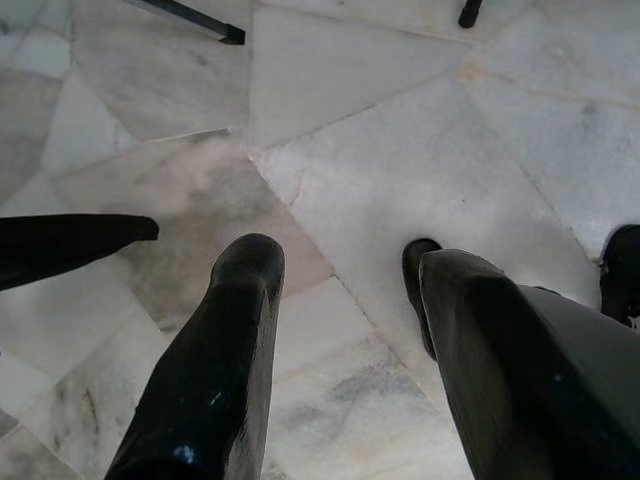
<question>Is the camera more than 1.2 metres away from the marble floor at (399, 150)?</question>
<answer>No</answer>
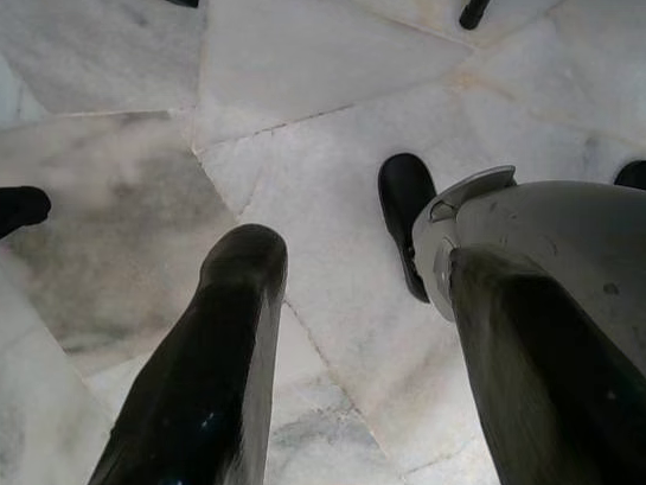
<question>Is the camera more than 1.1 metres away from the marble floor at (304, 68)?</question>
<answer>No</answer>
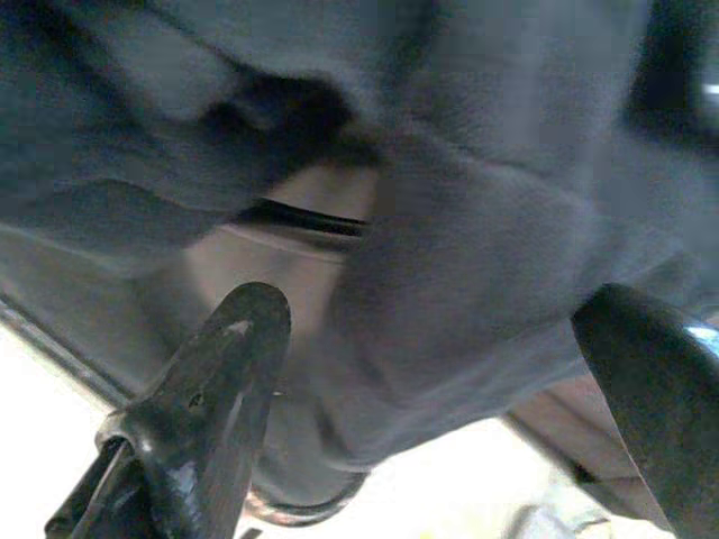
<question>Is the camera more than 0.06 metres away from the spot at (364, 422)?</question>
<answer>Yes</answer>
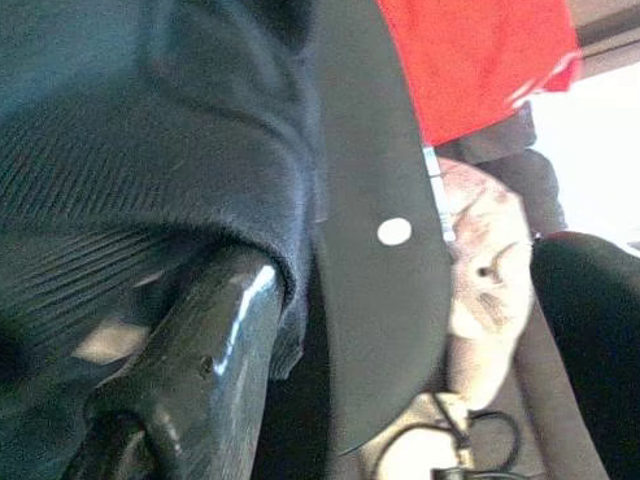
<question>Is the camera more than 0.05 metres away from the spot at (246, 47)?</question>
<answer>Yes</answer>
